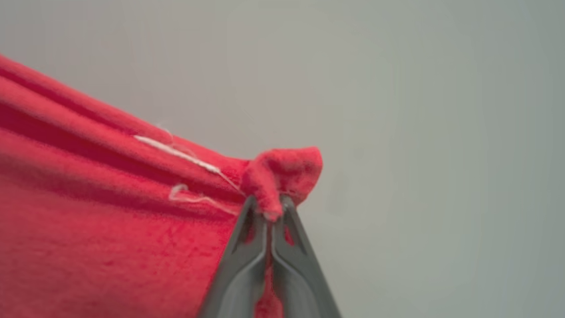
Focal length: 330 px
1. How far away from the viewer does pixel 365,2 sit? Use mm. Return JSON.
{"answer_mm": 307}
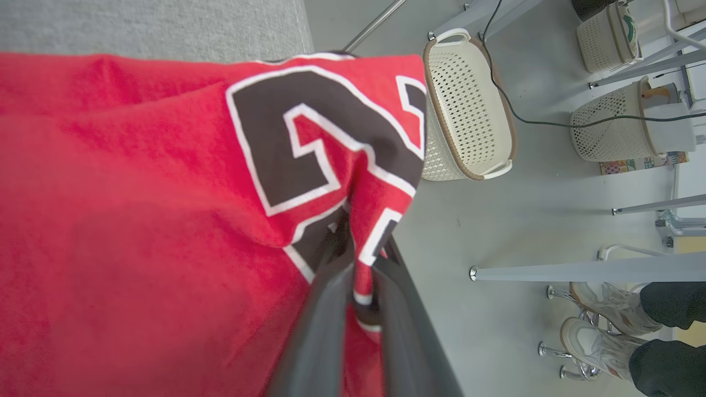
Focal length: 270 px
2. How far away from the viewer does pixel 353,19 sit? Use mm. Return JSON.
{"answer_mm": 706}
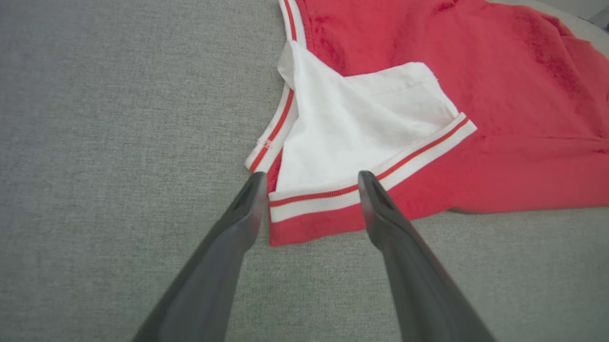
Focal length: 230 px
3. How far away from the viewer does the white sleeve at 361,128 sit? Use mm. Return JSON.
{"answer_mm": 163}
